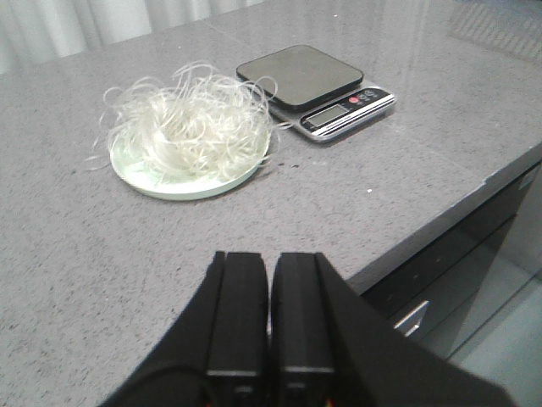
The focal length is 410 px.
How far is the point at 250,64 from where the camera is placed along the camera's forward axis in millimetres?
596

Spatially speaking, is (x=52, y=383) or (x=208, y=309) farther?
(x=52, y=383)

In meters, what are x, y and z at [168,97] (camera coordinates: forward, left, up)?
(0.453, 0.112, 0.095)

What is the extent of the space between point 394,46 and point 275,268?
69.1cm

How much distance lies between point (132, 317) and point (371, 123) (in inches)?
14.36

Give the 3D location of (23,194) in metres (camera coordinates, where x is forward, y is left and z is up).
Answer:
(0.459, 0.272, -0.011)

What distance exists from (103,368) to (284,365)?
28.4 centimetres

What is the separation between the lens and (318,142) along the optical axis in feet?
1.669

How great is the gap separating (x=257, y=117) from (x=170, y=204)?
0.463ft

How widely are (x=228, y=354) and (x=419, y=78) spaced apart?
2.046 ft

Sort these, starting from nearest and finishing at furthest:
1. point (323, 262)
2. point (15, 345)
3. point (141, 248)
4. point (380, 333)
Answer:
point (380, 333) < point (323, 262) < point (15, 345) < point (141, 248)

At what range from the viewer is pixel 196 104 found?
44.4cm

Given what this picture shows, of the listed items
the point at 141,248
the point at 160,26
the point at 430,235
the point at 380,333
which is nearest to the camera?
the point at 380,333

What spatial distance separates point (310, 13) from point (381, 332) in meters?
0.857

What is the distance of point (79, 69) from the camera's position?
2.262 ft

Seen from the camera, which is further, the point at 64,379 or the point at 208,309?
the point at 64,379

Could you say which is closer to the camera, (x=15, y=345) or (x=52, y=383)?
(x=52, y=383)

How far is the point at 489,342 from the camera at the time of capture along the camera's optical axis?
118.7cm

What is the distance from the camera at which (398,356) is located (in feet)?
0.230

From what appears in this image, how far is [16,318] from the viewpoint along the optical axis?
0.344m

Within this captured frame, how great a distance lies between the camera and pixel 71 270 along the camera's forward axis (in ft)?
1.240

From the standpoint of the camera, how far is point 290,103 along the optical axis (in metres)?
0.514

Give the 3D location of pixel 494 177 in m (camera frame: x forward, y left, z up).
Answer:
(0.460, -0.245, 0.008)
